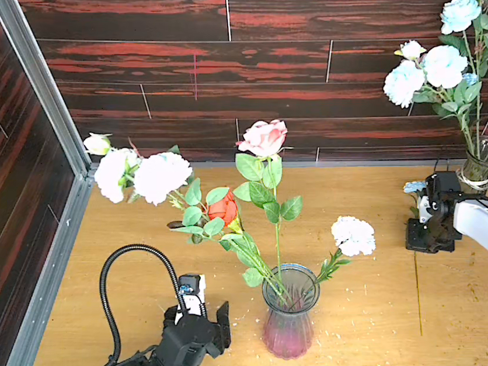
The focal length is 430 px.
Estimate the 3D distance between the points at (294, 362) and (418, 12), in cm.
76.7
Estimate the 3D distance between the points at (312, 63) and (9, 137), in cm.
68.7
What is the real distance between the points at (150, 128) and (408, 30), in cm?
67.7
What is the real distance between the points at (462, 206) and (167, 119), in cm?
75.3
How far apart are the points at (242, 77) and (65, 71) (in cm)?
42.1
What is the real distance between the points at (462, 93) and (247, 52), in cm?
46.4
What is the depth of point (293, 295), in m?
0.785
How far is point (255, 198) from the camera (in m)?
0.719
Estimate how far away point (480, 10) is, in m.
0.821
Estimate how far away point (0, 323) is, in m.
0.897
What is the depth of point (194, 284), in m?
0.696
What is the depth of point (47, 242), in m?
1.096
